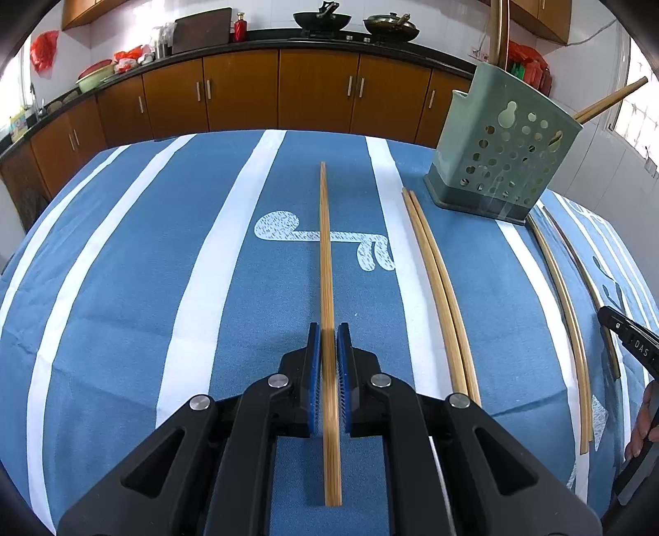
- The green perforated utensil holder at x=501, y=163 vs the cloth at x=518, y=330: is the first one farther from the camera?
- yes
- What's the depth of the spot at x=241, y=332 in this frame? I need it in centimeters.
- about 12.8 centimeters
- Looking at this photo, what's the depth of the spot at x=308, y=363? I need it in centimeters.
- about 8.4 centimeters
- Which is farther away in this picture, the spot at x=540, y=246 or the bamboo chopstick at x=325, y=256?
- the spot at x=540, y=246
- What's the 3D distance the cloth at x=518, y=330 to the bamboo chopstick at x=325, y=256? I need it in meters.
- about 0.150 meters
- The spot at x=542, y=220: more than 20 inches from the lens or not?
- no
